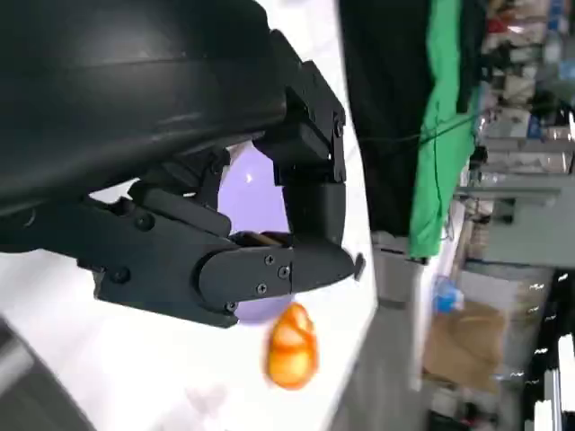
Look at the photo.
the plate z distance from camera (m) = 0.369
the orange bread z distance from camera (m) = 0.427
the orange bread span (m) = 0.103
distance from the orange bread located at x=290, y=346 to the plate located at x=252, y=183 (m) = 0.204
